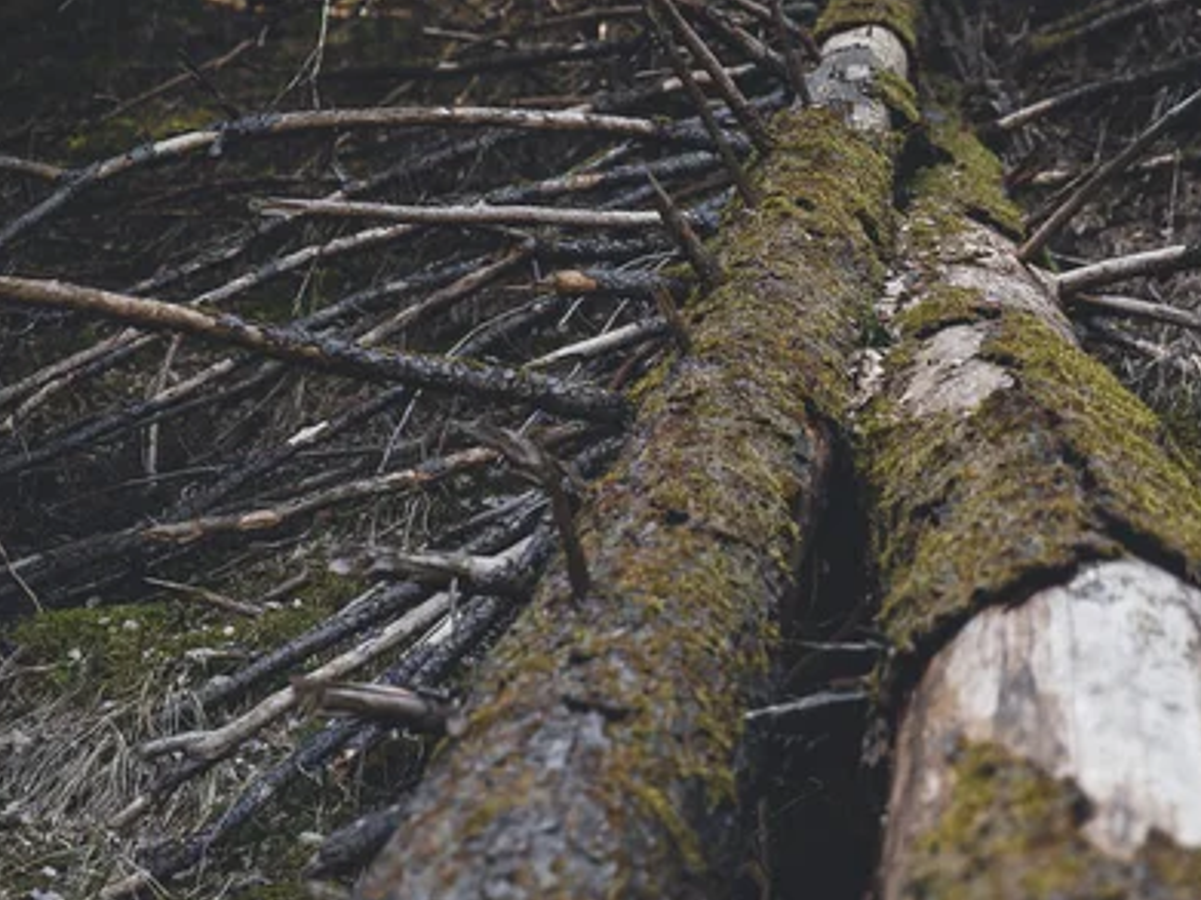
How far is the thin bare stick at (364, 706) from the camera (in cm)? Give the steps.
Endpoints: (293, 685), (452, 719)
Actual span ≈ 16.0 cm
Span in the image = √((452 − 293)² + (719 − 685)²) = 163 px
Focal length ≈ 1150 px
Depth = focal length × actual span ÷ span in the image = 1150 × 16.0 ÷ 163 = 112.9 cm
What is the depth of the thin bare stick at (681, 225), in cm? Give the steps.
Endpoints: (648, 176), (714, 281)
Actual span ≈ 20.9 cm
Span in the image = √((714 − 648)² + (281 − 176)²) = 124 px
Depth = focal length × actual span ÷ span in the image = 1150 × 20.9 ÷ 124 = 193.8 cm
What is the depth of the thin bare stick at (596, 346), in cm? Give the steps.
Endpoints: (529, 368), (665, 322)
Actual span ≈ 28.2 cm
Span in the image = √((665 − 529)² + (368 − 322)²) = 144 px
Depth = focal length × actual span ÷ span in the image = 1150 × 28.2 ÷ 144 = 225.2 cm
